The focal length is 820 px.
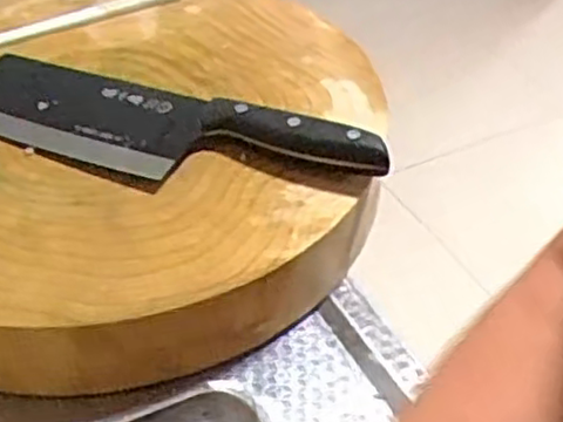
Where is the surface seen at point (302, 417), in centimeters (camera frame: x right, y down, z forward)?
(1.1, 11.2, 44.2)

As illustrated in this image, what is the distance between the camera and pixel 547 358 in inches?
12.43

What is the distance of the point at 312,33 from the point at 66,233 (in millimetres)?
276

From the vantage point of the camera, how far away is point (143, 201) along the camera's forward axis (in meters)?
0.471

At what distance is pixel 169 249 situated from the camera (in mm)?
446

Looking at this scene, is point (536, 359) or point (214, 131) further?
point (214, 131)

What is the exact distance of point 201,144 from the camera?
503 millimetres

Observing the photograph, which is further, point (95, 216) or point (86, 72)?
point (86, 72)

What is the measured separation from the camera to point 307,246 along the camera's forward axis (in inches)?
17.92

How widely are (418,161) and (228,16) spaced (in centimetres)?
125.3

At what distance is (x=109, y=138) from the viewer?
496mm

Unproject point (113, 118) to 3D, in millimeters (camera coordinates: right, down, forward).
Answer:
(-106, -58, 507)

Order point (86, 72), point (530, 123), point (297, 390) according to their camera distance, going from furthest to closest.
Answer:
point (530, 123), point (86, 72), point (297, 390)

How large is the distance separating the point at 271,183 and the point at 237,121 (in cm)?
4.8

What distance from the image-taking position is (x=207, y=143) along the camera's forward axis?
0.504m

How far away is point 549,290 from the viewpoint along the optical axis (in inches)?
12.94

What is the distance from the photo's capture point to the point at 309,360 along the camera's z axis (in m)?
0.468

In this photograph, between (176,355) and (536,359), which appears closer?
(536,359)

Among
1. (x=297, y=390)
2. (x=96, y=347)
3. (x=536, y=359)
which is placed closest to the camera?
(x=536, y=359)

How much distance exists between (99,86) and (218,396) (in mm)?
221

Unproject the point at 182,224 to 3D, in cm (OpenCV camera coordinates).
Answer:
(-5.6, 0.8, 46.0)

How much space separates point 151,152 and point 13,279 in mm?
120

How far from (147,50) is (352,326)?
0.253 m
